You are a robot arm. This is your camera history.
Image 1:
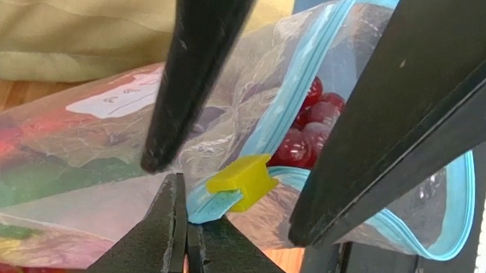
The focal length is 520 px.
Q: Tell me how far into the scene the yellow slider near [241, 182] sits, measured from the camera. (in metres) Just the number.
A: 0.112
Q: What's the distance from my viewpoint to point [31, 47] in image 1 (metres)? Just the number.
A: 0.347
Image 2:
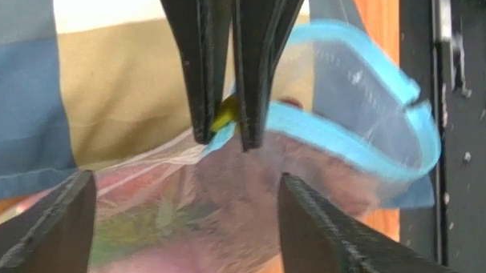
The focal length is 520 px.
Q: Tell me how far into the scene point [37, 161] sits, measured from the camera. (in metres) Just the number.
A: 0.423
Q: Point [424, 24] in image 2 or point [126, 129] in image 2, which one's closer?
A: point [126, 129] in image 2
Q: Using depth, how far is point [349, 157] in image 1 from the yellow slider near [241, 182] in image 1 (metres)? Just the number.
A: 0.025
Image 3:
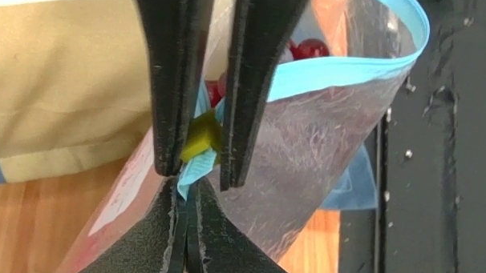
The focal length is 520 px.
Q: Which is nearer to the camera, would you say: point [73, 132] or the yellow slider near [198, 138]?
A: yellow slider near [198, 138]
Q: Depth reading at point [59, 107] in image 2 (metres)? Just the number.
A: 0.390
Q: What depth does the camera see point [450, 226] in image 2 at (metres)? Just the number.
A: 0.479
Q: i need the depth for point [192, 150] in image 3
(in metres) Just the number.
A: 0.125
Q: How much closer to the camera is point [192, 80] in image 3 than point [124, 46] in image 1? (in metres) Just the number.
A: 0.243
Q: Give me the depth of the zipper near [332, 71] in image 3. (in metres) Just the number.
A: 0.163
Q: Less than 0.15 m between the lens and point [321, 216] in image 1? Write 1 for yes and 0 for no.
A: 1
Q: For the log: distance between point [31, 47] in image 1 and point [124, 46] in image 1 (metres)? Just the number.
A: 0.064
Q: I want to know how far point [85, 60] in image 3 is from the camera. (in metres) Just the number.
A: 0.340
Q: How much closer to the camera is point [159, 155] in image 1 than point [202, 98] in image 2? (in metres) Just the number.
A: 0.056
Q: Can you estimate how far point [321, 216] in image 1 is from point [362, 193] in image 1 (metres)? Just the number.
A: 0.011
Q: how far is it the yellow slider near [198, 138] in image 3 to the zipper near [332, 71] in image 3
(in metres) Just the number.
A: 0.057
